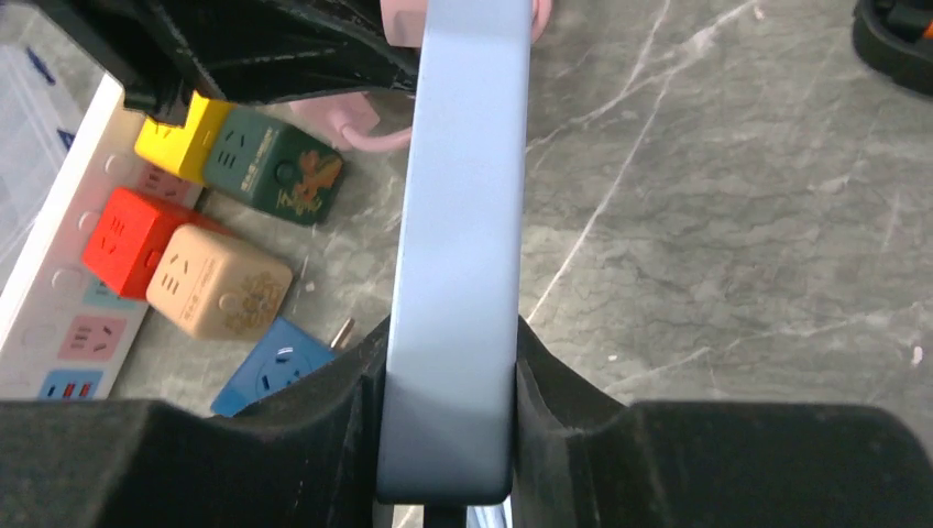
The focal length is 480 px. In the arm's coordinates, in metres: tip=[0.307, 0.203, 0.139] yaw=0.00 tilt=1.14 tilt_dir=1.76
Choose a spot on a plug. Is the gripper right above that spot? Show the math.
Plug: pixel (273, 167)
Where the gripper would land: (551, 344)
Offset right in the image: about -0.150 m
Offset up in the image: about 0.103 m
Image right, in the arm's axes = (cos(yaw), sin(yaw)) = (cos(0.00), sin(0.00)) = (1.000, 0.000)
Image up, in the arm's axes = (-sin(yaw), cos(yaw)) = (0.000, 1.000)
Move = offset right * image right + offset up * image up = -0.150 * (1.000, 0.000) + 0.103 * (0.000, 1.000) = (-0.150, 0.103) m
Target = tip + move = (0.307, 0.203) + (-0.150, 0.103) = (0.157, 0.306) m
Distance to move = sqrt((-0.150)^2 + 0.103^2) = 0.182 m
Lined up (within 0.02 m)? 0.182 >= 0.02, so no
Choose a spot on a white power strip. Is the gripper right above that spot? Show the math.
White power strip: pixel (69, 329)
Where the gripper would land: (551, 344)
Offset right in the image: about -0.336 m
Offset up in the image: about 0.012 m
Image right, in the arm's axes = (cos(yaw), sin(yaw)) = (cos(0.00), sin(0.00)) = (1.000, 0.000)
Image up, in the arm's axes = (-sin(yaw), cos(yaw)) = (0.000, 1.000)
Move = offset right * image right + offset up * image up = -0.336 * (1.000, 0.000) + 0.012 * (0.000, 1.000) = (-0.336, 0.012) m
Target = tip + move = (0.307, 0.203) + (-0.336, 0.012) = (-0.029, 0.215) m
Distance to move = sqrt((-0.336)^2 + 0.012^2) = 0.336 m
Lined up (within 0.02 m)? 0.336 >= 0.02, so no
